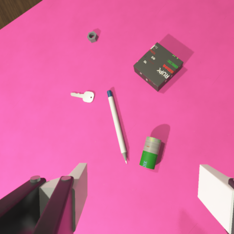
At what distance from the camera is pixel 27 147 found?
348mm

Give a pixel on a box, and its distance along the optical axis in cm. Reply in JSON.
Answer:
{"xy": [157, 66], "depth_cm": 29.9}

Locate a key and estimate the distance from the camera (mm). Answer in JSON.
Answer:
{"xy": [85, 96], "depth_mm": 341}

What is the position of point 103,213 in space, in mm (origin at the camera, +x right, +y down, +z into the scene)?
(-24, 168, 292)

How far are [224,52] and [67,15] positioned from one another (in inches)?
13.72

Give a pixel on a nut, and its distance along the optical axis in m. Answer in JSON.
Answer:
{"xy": [91, 35], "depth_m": 0.367}

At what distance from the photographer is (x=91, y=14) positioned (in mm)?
384

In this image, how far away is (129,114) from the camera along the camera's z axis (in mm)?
318

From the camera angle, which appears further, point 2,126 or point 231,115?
point 2,126

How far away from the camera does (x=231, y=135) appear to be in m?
0.28

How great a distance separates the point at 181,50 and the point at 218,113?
0.14m

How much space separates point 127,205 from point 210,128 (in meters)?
0.19

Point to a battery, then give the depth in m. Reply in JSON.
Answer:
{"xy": [150, 152], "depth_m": 0.271}

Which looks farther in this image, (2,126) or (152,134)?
(2,126)

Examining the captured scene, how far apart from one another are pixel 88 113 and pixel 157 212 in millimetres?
214

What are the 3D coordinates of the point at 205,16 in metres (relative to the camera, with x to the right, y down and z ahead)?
(0.173, -0.197, 0.327)

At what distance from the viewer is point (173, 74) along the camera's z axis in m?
0.30

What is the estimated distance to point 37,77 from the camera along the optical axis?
1.242 feet

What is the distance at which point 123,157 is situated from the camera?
0.30 m

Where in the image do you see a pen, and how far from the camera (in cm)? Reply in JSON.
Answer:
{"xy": [117, 125], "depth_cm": 30.9}

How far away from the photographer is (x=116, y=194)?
11.57 inches
